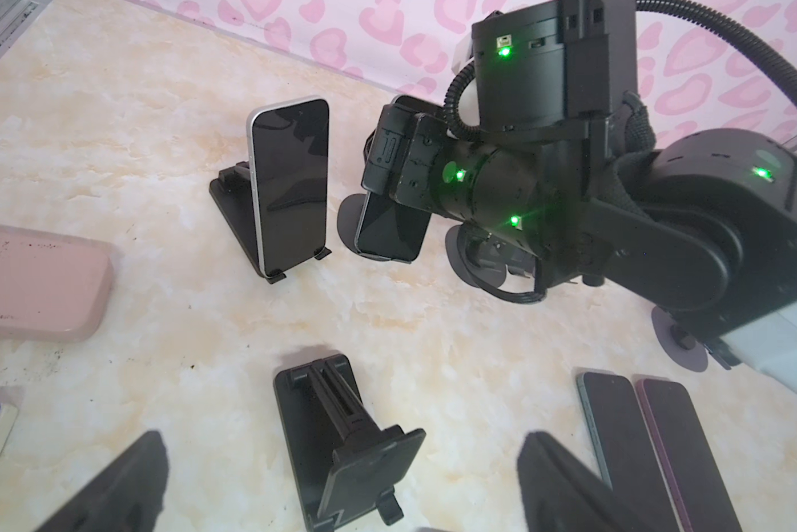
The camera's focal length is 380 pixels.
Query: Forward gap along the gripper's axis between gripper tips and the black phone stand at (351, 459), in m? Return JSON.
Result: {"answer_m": 0.085}
